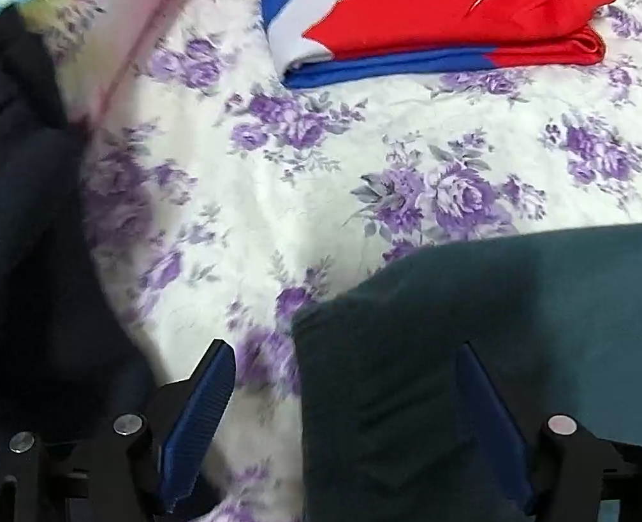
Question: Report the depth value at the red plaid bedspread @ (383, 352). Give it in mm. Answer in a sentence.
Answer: I'd need a view that shows the red plaid bedspread, and this one doesn't.

Question: Find a floral bedspread. Give the pixel, then the depth in mm.
Answer: (347, 174), 162 mm

Question: Give the pixel coordinates of the teal pants.
Answer: (570, 340)

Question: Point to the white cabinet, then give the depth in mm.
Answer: I don't see the white cabinet anywhere in the frame.

